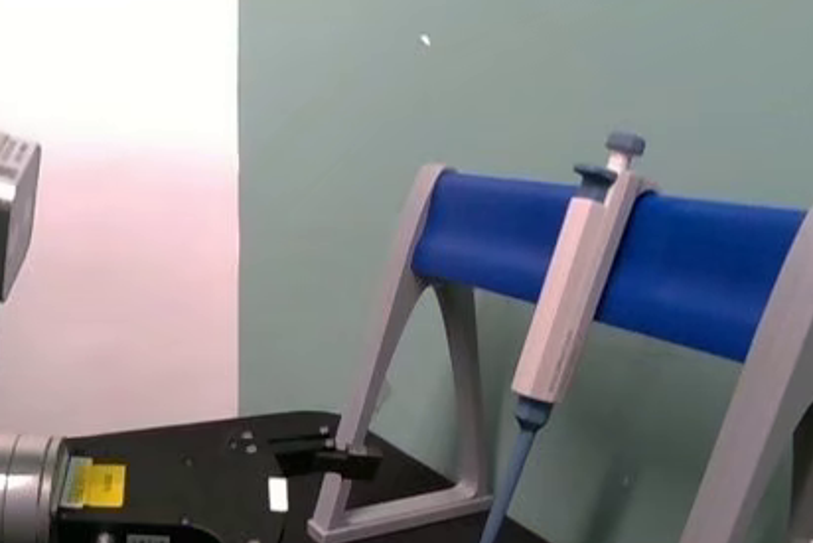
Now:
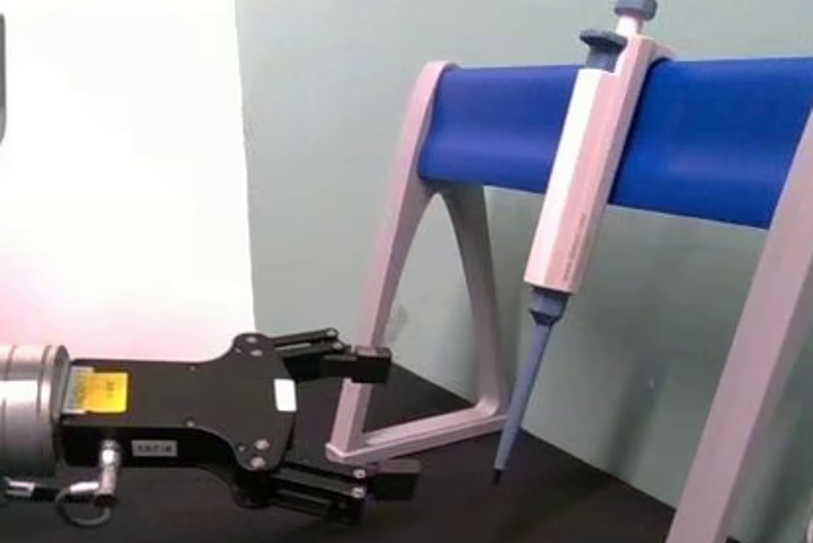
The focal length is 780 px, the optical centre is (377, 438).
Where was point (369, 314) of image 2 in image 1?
[358, 399]
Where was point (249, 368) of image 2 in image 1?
[244, 464]
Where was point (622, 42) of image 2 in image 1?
[612, 177]
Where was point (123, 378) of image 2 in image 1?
[121, 471]
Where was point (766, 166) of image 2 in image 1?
[743, 304]
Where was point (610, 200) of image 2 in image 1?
[596, 317]
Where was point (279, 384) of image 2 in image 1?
[272, 482]
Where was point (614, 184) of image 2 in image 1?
[600, 303]
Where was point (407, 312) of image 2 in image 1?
[392, 388]
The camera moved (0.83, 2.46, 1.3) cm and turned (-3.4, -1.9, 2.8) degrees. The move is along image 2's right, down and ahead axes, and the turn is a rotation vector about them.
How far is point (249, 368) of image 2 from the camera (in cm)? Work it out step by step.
Same point in image 1: (244, 464)
Lens distortion: small
Corrected for the turn = (244, 464) rotated by (3.4, 1.9, -2.8) degrees = (271, 424)
Disparity in y = 424 − 368 = 56 px
Pixels from centre = 424 − 438 = -14 px
Depth = (focal length × move down − pixels from centre × move ahead) ÷ disparity = (780 × 2.46 − (-14) × 1.3) ÷ 56 = (1918.8 − (-18.2)) ÷ 56 = 1937 ÷ 56 = 34.6 cm
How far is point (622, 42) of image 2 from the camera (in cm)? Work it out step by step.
Same point in image 1: (612, 177)
Lens distortion: small
Corrected for the turn = (612, 177) rotated by (3.4, 1.9, -2.8) degrees = (632, 109)
Disparity in y = 109 − 42 = 67 px
Pixels from centre = 109 − 438 = -329 px
Depth = (focal length × move down − pixels from centre × move ahead) ÷ disparity = (780 × 2.46 − (-329) × 1.3) ÷ 67 = (1918.8 − (-427.7)) ÷ 67 = 2346.5 ÷ 67 = 35.0 cm
